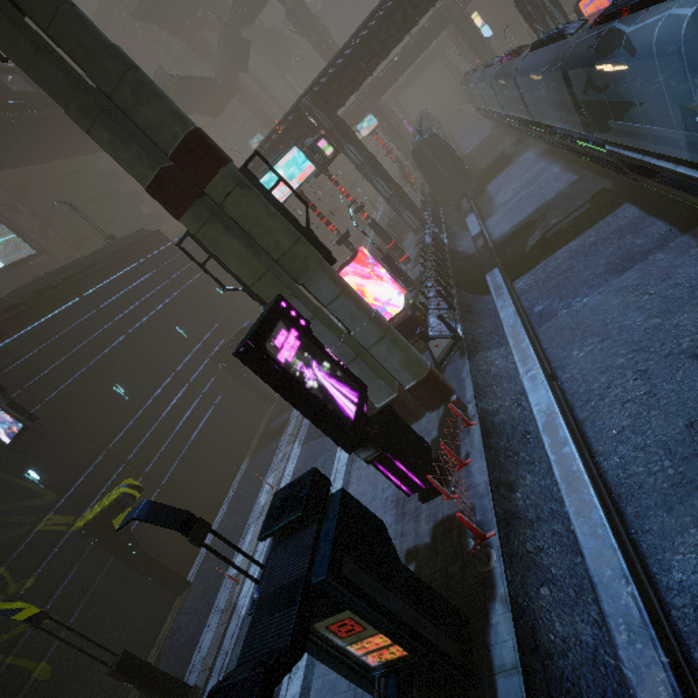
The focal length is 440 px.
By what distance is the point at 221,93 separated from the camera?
60987 mm

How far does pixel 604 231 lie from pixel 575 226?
2.06 metres

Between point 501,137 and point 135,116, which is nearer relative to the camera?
point 135,116

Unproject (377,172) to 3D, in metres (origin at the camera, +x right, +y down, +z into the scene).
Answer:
(2.07, -12.41, 30.25)

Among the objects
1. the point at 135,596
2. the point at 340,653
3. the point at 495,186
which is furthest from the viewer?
the point at 495,186

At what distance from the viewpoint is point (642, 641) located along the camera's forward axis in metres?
6.21

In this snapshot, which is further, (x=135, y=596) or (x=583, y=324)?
(x=135, y=596)

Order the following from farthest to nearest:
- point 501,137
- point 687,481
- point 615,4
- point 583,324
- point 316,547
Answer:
point 501,137 > point 583,324 > point 615,4 > point 687,481 > point 316,547

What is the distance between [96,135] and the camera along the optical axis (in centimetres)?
1086

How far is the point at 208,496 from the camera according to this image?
71.9 ft

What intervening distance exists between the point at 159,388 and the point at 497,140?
122 feet

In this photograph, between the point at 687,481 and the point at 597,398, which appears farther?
the point at 597,398

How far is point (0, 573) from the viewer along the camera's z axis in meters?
14.6

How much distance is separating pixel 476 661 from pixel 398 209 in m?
28.4

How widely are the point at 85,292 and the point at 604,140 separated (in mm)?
24536

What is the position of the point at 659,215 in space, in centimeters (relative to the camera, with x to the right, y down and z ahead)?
(1026, -443, 1403)

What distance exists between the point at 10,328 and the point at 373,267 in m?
16.7

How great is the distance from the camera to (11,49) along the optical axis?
10.2 m

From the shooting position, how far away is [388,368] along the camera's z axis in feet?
43.0

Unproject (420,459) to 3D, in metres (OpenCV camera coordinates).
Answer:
(1.77, 2.70, 10.80)

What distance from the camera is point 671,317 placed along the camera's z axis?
10.7m

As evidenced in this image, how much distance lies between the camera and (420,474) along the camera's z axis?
10411 mm

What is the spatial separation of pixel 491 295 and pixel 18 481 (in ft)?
64.8
